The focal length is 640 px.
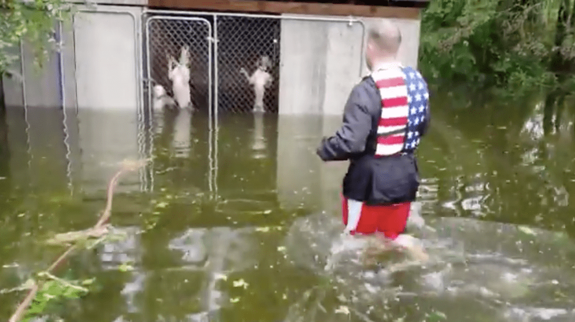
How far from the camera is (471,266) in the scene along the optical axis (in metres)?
4.17

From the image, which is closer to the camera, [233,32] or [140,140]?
[140,140]

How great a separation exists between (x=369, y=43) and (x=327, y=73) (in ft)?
18.3

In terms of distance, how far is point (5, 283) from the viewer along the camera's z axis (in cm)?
377

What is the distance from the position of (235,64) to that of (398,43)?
21.6ft

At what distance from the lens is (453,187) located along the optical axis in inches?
236

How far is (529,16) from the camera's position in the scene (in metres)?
14.2

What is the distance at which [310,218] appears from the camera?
5.02 meters

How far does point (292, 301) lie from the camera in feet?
12.0

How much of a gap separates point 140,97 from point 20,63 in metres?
1.66

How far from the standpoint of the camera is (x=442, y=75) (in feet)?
56.2

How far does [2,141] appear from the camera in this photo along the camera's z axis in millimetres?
7043

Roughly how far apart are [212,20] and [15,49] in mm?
2751

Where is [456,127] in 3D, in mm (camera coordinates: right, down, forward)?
(2446, -487, 9258)

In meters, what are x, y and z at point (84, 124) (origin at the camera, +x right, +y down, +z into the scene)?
(-2.57, -0.46, 8.11)

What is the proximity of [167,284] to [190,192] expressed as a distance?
1.78m

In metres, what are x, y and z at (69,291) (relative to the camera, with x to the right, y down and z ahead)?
(-1.25, 0.75, 3.66)

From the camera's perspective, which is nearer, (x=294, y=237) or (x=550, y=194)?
(x=294, y=237)

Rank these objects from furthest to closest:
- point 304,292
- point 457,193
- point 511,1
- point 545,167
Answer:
point 511,1 → point 545,167 → point 457,193 → point 304,292

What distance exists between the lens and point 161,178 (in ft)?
19.4

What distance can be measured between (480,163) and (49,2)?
4.80 metres

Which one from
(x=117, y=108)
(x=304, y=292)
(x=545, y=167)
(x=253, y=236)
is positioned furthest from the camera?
(x=117, y=108)

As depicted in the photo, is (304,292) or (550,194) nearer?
(304,292)
